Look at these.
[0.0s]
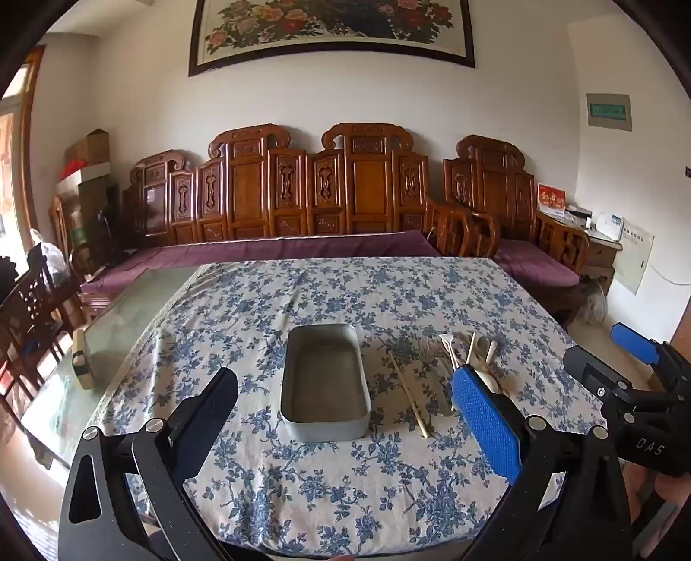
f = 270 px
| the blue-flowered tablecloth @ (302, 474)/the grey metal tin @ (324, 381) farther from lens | The grey metal tin. |
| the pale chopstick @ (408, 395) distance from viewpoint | 40 cm. |
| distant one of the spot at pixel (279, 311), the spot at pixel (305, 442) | The spot at pixel (279, 311). |
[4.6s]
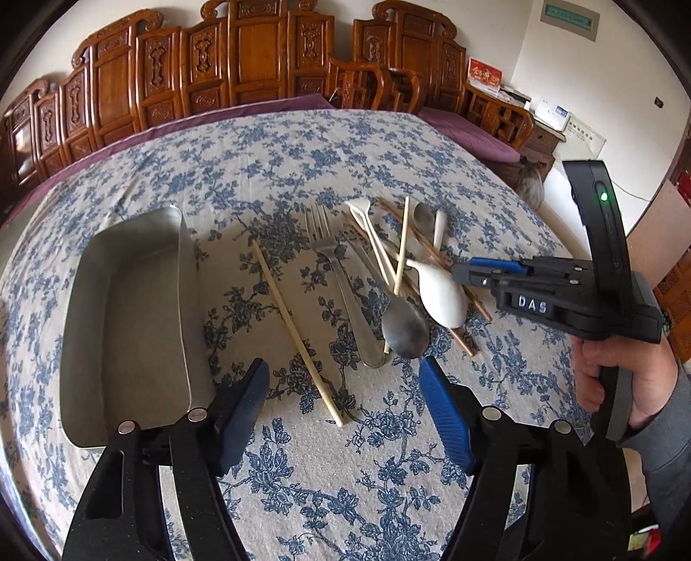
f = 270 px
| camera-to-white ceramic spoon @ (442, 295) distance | 22 cm. |
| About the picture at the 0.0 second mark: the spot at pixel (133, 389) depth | 37 cm. |
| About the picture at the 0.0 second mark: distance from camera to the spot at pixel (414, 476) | 28 cm. |
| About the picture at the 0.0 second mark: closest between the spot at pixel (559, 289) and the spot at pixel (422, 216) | The spot at pixel (559, 289). |
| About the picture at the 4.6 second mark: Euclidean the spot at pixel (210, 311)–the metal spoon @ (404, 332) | 16 cm. |
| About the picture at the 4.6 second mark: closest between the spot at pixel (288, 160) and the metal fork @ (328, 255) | The metal fork @ (328, 255). |
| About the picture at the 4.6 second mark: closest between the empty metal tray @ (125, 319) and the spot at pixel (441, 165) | The empty metal tray @ (125, 319). |
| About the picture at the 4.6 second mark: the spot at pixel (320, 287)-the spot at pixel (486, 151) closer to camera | The spot at pixel (320, 287). |
